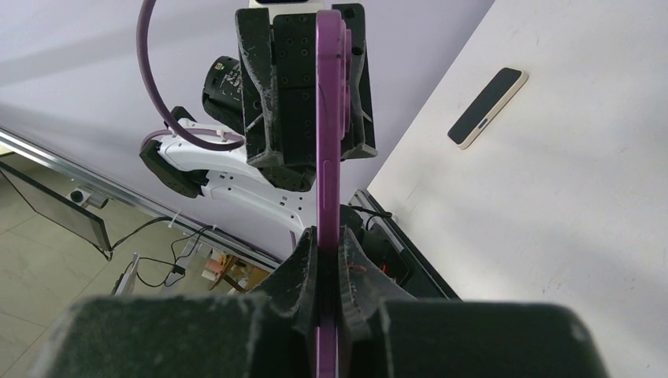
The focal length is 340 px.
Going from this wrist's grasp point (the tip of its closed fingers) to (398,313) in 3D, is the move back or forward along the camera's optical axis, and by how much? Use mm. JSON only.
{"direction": "back", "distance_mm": 116}

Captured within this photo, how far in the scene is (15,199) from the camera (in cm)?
311.0

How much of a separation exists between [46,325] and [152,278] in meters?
2.602

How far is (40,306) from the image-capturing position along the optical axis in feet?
8.633

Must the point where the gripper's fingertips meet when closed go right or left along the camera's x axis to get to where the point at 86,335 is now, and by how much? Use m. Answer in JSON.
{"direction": "left", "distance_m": 0.022}

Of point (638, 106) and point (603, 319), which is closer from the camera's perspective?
point (603, 319)

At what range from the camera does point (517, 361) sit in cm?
3.0

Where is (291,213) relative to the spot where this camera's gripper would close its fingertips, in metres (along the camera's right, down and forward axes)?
(-0.069, 0.017, 0.402)

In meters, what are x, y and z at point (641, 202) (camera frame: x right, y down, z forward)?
(0.268, 0.009, 0.293)

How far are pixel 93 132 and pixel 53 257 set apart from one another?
301.5cm

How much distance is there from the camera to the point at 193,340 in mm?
31

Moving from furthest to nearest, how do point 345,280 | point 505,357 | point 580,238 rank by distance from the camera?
point 580,238
point 345,280
point 505,357

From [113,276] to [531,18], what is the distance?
3.597m

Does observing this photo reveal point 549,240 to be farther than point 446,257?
No

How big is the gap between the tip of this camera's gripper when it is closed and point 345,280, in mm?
62

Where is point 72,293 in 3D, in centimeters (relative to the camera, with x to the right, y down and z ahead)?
(-219.6, 84.8, 281.8)

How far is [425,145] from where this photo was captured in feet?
2.317

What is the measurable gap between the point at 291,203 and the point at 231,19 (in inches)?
18.29

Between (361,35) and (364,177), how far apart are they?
0.698 m

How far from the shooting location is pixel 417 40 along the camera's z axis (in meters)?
0.808

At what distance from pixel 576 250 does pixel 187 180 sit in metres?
0.491

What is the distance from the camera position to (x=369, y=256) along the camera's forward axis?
1.941 ft

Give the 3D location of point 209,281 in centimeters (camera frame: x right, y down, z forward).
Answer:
(-113.1, 80.4, 304.9)

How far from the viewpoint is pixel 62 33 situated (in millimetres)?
702

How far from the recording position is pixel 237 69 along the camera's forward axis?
301mm

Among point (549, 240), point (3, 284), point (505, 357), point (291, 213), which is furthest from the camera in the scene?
point (3, 284)

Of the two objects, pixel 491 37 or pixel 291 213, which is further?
pixel 491 37
